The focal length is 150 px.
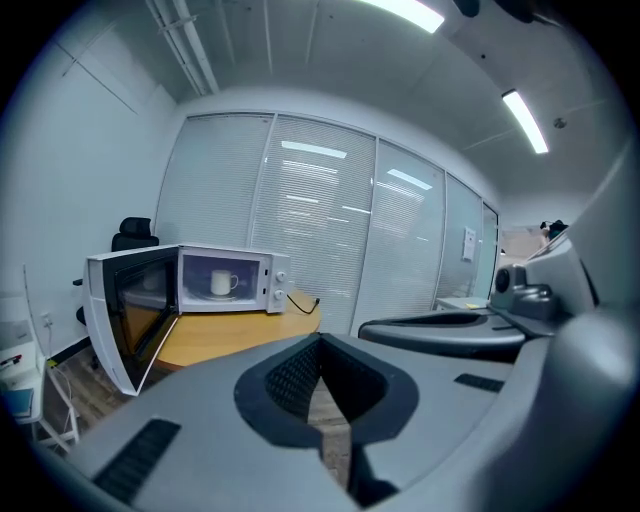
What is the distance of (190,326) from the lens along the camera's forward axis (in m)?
0.392

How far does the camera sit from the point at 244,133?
1.205m

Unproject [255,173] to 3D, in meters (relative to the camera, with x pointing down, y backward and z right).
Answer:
(-0.792, -1.262, -0.609)

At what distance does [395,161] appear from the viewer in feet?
4.905

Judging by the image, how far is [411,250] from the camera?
1600 millimetres

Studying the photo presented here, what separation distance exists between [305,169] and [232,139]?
0.854 m

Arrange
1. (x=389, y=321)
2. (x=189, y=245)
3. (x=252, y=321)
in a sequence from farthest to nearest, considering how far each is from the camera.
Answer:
(x=252, y=321) > (x=189, y=245) > (x=389, y=321)

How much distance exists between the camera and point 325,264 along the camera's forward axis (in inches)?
56.42

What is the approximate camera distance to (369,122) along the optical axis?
1.410 meters

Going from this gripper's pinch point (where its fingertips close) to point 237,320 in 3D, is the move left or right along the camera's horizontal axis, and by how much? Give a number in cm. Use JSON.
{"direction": "left", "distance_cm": 32.8}

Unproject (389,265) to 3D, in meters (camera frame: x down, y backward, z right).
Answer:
(0.094, -1.556, 0.758)

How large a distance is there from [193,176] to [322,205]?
1365mm

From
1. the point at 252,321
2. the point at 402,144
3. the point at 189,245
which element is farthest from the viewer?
the point at 402,144

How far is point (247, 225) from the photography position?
4.240 feet

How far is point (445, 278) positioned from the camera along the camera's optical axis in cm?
175.3

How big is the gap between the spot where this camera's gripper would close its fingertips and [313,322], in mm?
580

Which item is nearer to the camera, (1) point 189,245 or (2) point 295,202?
(1) point 189,245

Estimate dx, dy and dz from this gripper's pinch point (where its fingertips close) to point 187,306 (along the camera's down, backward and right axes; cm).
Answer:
(13.2, -33.2, -50.1)

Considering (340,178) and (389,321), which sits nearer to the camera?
(389,321)

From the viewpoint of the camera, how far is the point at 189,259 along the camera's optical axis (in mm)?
494

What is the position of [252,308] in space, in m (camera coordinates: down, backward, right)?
(0.222, -0.597, -0.288)

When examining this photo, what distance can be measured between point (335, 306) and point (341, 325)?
238 millimetres

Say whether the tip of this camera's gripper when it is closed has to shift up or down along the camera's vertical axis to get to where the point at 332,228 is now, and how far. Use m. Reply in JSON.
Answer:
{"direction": "up", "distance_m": 0.325}

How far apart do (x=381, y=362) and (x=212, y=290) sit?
71.3 centimetres

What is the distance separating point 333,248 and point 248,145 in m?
1.351

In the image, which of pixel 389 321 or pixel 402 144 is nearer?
pixel 389 321

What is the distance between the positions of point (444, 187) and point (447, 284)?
1383 mm
